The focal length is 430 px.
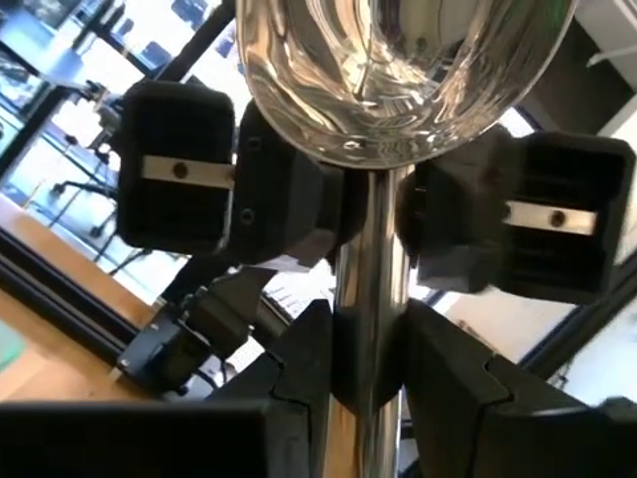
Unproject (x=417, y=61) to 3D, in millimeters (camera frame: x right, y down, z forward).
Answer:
(21, -37, 90)

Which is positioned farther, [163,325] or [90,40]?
[90,40]

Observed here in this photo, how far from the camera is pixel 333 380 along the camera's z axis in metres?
0.095

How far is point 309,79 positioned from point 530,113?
11.973 ft

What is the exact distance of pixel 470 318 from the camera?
340.6 centimetres

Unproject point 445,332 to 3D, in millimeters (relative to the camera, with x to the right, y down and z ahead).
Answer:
(25, 18, 84)

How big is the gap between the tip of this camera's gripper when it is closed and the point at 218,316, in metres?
0.433

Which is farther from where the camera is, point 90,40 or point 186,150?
point 90,40

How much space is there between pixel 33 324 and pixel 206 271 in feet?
1.260

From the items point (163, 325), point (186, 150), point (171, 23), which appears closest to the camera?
point (186, 150)

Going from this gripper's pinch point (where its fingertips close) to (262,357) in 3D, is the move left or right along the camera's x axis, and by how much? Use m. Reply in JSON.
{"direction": "left", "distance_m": 0.021}

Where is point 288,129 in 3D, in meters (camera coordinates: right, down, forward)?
(-0.006, -0.023, 0.089)

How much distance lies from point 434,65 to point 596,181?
0.330ft

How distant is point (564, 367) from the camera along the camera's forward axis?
55.4cm

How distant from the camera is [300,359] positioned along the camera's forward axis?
0.235ft

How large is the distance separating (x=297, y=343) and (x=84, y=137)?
9.263 feet

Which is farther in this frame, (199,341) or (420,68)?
(199,341)

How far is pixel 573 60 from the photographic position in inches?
124.47

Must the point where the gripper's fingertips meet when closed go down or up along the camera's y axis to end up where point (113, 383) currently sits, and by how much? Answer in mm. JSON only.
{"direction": "down", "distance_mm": 152}

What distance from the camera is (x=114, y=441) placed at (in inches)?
1.40

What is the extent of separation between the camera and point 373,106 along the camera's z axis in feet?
0.299

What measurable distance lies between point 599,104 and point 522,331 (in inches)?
72.05

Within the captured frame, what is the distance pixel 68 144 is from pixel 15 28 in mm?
900

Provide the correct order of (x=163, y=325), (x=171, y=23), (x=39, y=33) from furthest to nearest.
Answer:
(x=171, y=23), (x=39, y=33), (x=163, y=325)

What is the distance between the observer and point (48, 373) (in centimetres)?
45.6

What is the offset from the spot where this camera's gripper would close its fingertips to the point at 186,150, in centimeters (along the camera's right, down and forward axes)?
(-6.1, -5.3, 5.2)

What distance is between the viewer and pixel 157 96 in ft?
0.502
